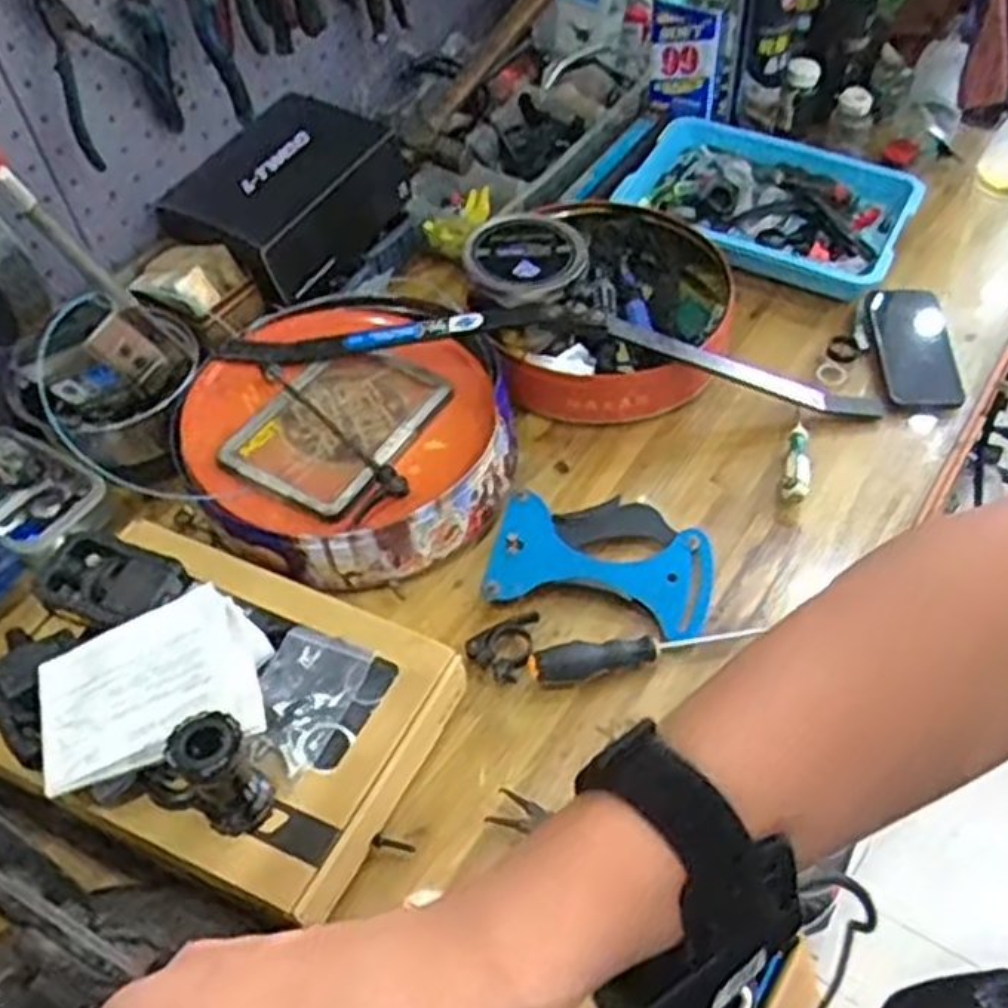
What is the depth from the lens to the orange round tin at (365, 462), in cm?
88.9
